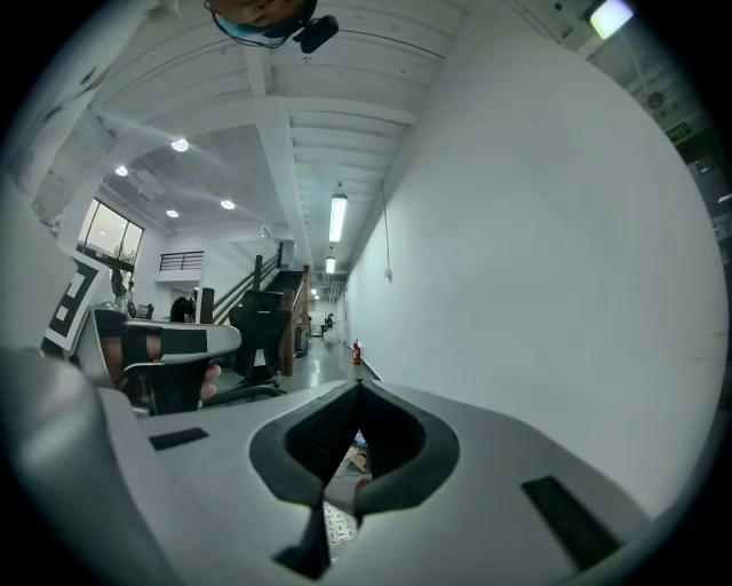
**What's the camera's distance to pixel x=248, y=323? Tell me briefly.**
Around 1.2m.

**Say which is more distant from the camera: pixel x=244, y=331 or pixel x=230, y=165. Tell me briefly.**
pixel x=230, y=165

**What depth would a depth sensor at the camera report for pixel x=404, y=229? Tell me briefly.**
Estimated at 1.4m.

